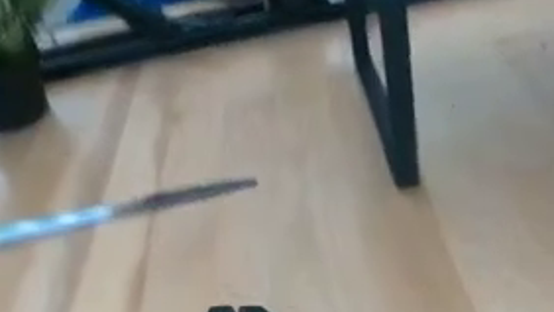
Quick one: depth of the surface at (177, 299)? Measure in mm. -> 384
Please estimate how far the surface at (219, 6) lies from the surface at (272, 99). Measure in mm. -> 230
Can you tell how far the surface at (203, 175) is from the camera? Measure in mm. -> 495
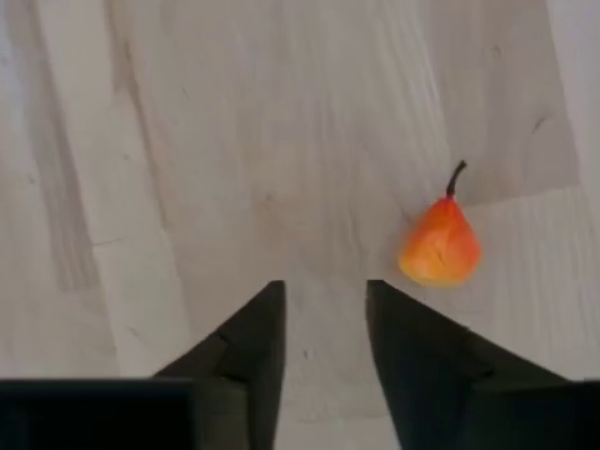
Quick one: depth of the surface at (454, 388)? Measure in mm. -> 61
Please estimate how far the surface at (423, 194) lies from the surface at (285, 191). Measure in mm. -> 63
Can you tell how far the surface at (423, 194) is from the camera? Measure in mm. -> 183
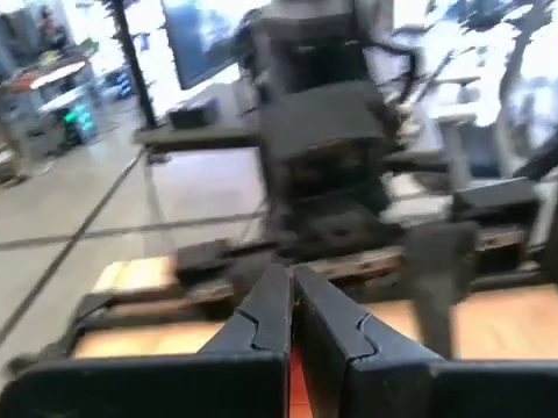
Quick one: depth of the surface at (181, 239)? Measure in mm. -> 2455
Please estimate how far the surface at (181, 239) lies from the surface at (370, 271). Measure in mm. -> 2358
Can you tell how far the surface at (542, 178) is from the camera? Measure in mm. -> 477
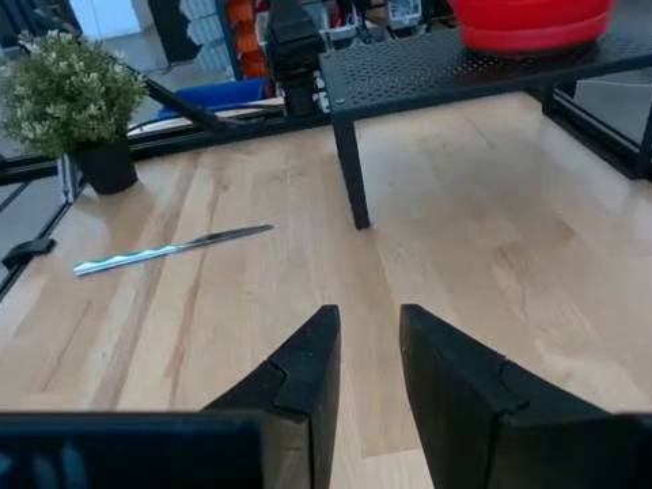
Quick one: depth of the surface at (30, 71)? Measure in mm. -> 531
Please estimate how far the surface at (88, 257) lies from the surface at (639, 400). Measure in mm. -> 552
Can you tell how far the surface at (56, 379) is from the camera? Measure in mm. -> 377
